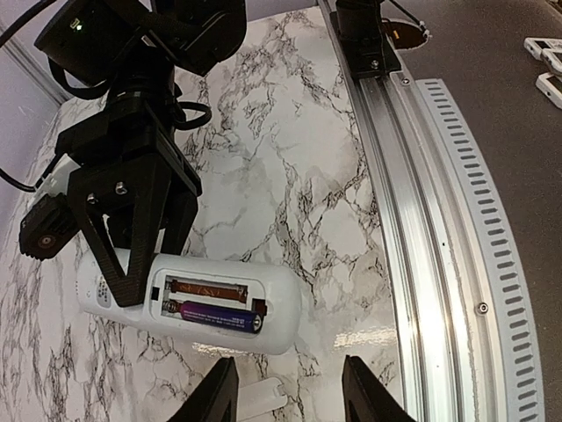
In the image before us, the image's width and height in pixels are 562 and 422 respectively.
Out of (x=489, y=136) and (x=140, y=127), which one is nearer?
(x=140, y=127)

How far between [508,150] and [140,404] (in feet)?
1.546

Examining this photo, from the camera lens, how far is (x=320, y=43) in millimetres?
407

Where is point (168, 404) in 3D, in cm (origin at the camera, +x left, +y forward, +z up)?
(11.4, 23.1, -18.0)

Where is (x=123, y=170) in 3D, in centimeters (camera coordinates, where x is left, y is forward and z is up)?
(8.8, 14.3, 2.5)

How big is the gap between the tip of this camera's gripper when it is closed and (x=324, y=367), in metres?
0.146

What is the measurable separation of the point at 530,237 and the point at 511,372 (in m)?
0.124

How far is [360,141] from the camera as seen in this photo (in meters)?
0.306

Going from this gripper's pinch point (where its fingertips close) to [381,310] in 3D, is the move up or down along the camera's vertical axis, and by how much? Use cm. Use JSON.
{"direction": "down", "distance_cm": 2.4}

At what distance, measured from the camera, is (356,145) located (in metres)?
0.304

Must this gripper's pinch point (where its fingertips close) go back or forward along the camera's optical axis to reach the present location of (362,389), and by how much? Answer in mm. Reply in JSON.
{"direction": "back", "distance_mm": 24}

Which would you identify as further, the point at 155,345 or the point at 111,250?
the point at 155,345

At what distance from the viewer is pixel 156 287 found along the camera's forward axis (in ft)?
0.465

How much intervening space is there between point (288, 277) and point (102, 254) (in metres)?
0.101

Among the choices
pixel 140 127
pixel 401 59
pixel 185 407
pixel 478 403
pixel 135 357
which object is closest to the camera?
pixel 185 407

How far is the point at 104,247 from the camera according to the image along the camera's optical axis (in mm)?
140

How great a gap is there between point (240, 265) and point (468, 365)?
200mm

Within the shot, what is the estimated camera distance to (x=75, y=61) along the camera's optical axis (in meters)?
0.145

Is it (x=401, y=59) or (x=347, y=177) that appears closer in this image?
(x=347, y=177)

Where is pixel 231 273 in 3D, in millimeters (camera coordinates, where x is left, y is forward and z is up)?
(27, 140, -27)

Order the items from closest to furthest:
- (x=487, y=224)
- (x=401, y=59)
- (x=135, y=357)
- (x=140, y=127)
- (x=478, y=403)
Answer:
(x=140, y=127)
(x=478, y=403)
(x=487, y=224)
(x=135, y=357)
(x=401, y=59)

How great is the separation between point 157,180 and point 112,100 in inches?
3.62

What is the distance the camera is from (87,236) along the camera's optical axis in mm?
141

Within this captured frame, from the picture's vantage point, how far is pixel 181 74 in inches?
18.37

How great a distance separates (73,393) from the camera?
0.254 metres

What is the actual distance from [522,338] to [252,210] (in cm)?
28.4

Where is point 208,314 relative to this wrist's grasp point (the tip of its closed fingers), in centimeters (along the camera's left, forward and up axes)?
(3.8, 4.1, 0.7)
